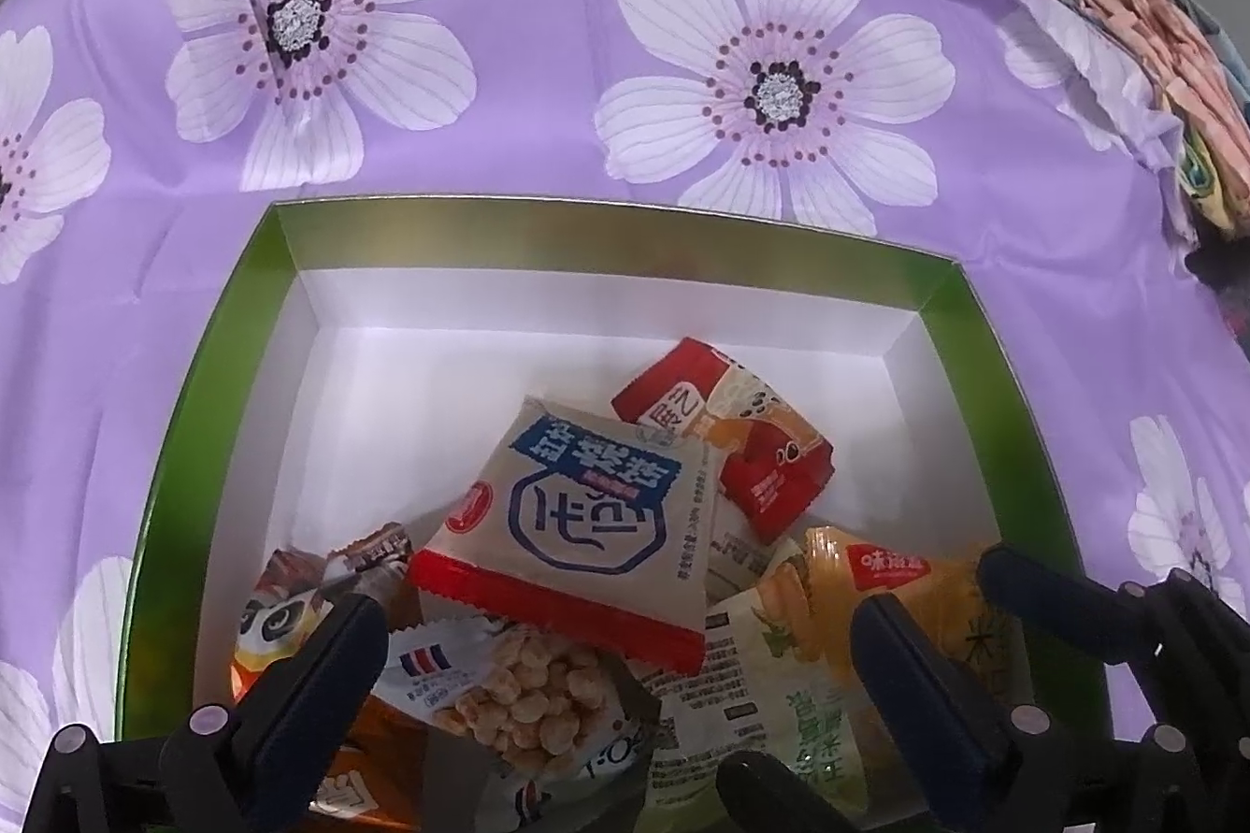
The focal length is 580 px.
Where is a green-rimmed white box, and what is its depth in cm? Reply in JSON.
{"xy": [160, 542], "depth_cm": 10.8}
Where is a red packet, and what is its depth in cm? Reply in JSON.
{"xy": [730, 439], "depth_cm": 19.9}
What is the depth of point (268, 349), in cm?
17.2
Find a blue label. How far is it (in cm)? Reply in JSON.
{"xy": [590, 524], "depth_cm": 14.7}
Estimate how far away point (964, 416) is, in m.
0.20
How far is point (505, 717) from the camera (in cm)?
11.7
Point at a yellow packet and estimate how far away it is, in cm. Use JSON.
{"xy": [908, 580], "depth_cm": 15.2}
